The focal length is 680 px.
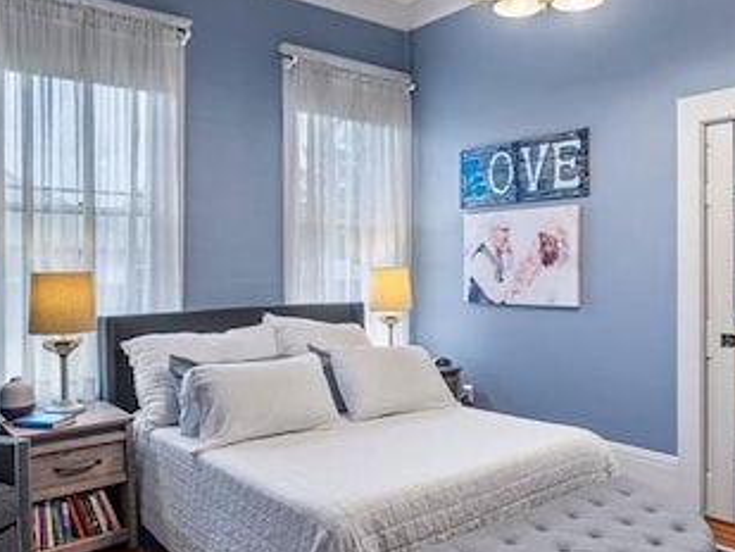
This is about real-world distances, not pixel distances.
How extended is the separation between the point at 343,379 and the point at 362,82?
2.31 m

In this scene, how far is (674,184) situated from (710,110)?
0.39m

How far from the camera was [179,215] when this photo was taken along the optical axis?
12.4 feet

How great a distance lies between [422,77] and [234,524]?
349cm

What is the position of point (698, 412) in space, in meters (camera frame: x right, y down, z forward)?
(1.64, 0.68, 3.34)

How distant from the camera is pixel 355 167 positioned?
461 centimetres

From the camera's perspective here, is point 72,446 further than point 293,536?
Yes

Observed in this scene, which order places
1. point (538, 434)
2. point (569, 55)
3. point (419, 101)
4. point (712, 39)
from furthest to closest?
point (419, 101) > point (569, 55) > point (712, 39) > point (538, 434)

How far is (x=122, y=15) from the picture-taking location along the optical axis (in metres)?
3.60

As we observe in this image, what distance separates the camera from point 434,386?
11.0ft

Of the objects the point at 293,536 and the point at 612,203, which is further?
the point at 612,203

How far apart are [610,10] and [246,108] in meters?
2.16

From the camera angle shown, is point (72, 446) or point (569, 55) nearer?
point (72, 446)

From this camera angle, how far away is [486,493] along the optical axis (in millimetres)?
2302

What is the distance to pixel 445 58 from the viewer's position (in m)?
4.69

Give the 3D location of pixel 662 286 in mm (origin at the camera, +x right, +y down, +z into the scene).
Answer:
(1528, 54, 3479)

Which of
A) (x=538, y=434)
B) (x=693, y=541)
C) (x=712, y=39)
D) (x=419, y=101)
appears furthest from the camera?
(x=419, y=101)

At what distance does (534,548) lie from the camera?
1.98 meters

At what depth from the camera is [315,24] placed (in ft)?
14.6

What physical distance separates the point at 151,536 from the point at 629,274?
2.76 m

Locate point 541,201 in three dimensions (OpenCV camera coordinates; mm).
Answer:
(1048, -452, 4057)

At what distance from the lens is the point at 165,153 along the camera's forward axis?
374 cm

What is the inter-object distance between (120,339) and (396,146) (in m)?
2.34
